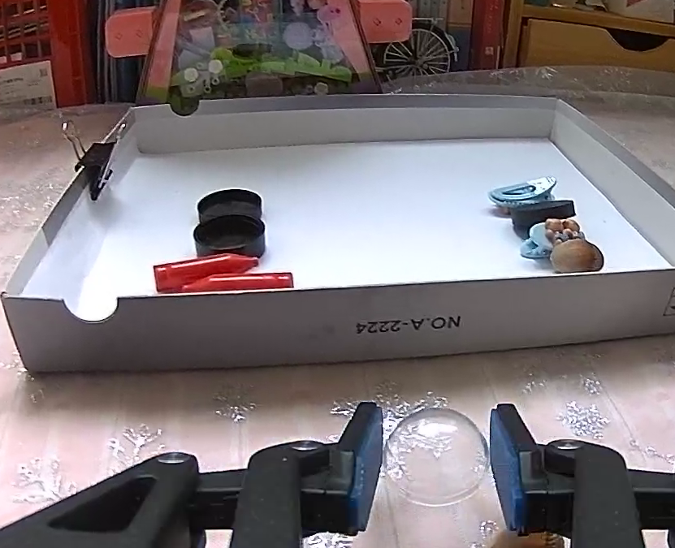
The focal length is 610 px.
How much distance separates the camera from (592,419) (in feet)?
0.64

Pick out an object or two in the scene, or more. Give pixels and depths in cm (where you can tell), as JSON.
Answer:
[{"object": "white cardboard tray", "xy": [363, 321], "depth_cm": 20.8}, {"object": "clear plastic ball", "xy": [436, 458]}, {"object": "brown nut", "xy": [578, 256], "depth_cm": 25.6}]

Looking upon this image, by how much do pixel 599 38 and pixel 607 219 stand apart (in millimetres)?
278

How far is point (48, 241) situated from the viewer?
0.24m

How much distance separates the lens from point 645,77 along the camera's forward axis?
503 mm

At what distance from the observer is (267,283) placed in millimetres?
244

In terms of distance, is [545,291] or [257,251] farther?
[257,251]

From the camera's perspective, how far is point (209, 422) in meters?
0.20

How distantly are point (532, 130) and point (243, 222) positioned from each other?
235 mm

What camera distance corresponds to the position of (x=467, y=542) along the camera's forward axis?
15.6 cm

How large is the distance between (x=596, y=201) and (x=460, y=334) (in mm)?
171

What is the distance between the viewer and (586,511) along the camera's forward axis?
75 millimetres

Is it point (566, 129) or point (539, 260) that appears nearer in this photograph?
point (539, 260)

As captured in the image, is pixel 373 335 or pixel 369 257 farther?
pixel 369 257

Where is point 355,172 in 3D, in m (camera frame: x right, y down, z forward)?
(0.010, -0.061, 0.362)

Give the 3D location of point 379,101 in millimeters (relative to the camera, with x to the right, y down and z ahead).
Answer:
(26, -116, 395)

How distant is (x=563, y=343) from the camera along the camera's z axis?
8.80 inches

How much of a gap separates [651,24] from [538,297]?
17.77 inches
